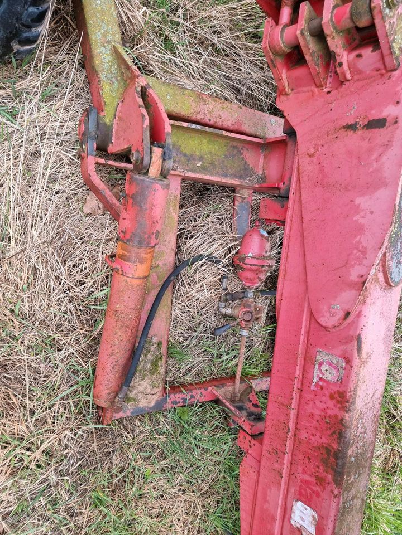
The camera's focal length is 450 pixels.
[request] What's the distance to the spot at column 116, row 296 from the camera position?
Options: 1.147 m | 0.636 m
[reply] 1.147 m
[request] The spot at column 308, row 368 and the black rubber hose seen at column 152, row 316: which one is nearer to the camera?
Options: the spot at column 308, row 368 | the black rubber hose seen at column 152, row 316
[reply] the spot at column 308, row 368
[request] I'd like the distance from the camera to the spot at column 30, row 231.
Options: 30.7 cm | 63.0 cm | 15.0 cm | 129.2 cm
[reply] 129.2 cm
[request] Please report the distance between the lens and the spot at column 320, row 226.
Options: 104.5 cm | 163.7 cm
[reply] 104.5 cm
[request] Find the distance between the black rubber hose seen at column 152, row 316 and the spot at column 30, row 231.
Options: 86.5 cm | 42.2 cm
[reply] 42.2 cm
